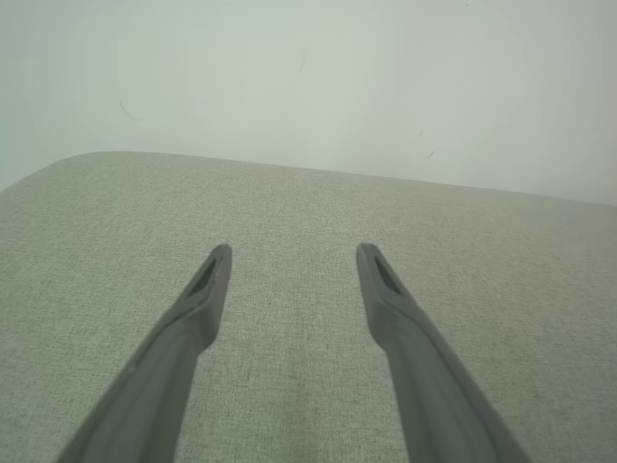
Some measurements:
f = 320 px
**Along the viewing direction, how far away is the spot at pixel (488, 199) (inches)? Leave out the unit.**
17.5

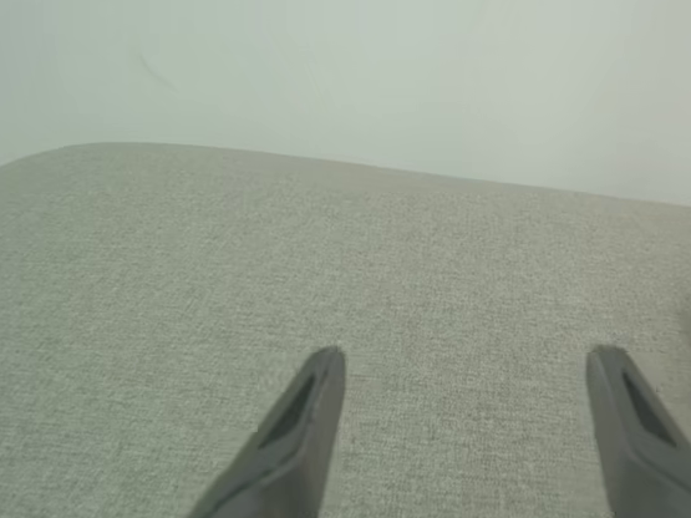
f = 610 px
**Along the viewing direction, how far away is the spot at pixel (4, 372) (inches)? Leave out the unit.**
9.9

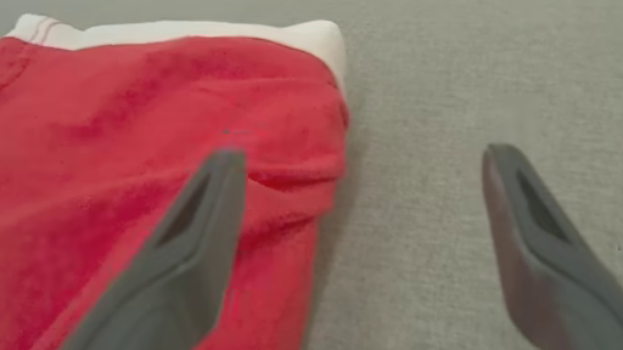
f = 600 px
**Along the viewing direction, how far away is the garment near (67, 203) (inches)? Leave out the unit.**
7.6

